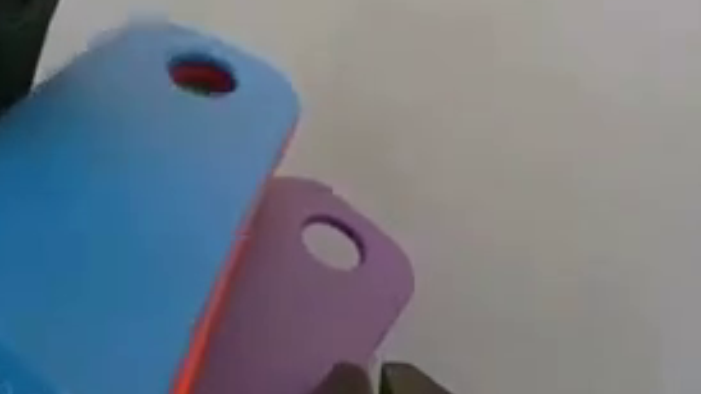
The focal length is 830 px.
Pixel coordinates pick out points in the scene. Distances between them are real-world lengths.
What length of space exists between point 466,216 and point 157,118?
9.0 centimetres

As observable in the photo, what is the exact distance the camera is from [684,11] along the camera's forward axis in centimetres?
19.7

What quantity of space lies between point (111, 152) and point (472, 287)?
0.308 feet

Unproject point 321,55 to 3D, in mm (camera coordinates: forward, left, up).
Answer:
(178, 7, 30)

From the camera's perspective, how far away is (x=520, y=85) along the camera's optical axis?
0.596 feet

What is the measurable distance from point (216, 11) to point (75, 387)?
0.13 metres

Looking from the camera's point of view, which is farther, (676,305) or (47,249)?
(676,305)

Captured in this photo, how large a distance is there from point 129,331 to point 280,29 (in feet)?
0.41

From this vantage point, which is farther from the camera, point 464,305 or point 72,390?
point 464,305

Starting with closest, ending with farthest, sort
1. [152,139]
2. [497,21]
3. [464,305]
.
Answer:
[152,139]
[464,305]
[497,21]

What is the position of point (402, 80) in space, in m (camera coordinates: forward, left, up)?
(0.178, -0.011, 0.024)

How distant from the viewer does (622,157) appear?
0.18m

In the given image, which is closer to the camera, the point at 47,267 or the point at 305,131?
the point at 47,267

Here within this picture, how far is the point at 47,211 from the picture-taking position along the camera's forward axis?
0.07 m

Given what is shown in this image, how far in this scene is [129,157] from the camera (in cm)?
8.2

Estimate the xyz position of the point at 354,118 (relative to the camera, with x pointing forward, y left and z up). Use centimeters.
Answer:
(17.2, 0.0, 1.6)

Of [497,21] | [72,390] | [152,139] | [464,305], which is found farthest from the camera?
[497,21]

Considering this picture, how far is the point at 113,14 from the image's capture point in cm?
17.4

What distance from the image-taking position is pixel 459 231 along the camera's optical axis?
0.540 ft

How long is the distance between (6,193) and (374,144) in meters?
0.10

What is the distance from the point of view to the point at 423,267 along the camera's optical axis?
0.16 metres

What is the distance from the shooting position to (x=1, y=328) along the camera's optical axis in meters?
0.06
